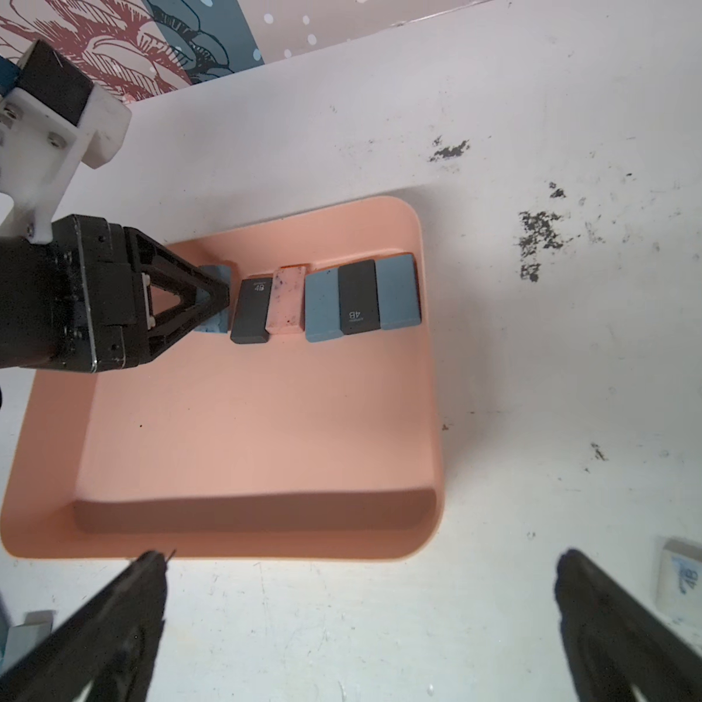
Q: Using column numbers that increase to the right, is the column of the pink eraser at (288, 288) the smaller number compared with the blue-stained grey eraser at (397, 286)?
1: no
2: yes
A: 2: yes
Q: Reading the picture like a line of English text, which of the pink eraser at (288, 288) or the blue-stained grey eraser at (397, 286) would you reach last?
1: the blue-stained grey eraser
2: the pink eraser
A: 1: the blue-stained grey eraser
